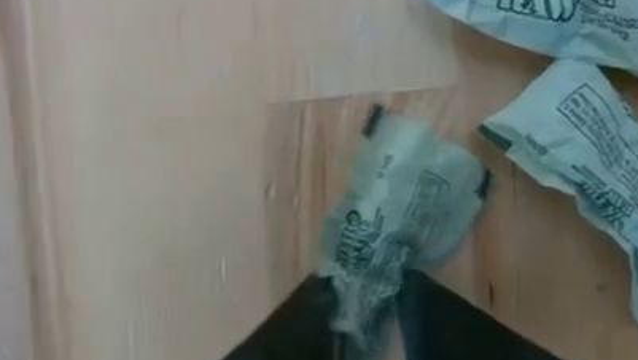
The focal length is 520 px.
> Who's closer to the camera, the surface at [279, 348] or the surface at [463, 158]? Return JSON.
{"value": "surface at [279, 348]"}
> Tell me the distance between the surface at [463, 158] and the surface at [279, 348]. [inches] Return JSON.
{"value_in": 2.1}
> depth from camera for the surface at [433, 185]
[inches] Return JSON.
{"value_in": 3.9}
> Where along the depth axis is the surface at [552, 161], counting from the camera (inches)? Return JSON.
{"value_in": 3.9}
> i need the depth for the surface at [338, 263]
[inches] Return JSON.
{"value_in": 4.1}
> Can you estimate how far the surface at [603, 201] is from the surface at [433, 185] (inches)? Return JSON.
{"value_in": 1.3}
> the depth at the surface at [603, 201] (inches)? Return JSON.
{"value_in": 3.8}
